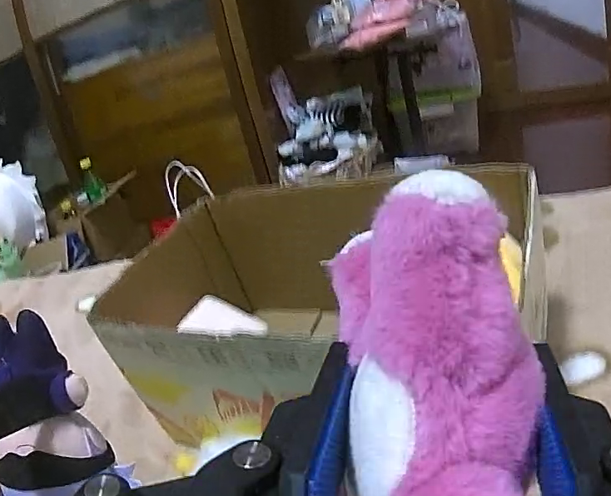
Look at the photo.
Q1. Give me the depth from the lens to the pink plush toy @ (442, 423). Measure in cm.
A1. 8.3

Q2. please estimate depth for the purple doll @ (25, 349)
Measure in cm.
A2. 19.6

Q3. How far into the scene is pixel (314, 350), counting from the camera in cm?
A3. 20.8

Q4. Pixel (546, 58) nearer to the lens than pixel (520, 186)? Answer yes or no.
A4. no

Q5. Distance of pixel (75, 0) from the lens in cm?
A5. 130.7

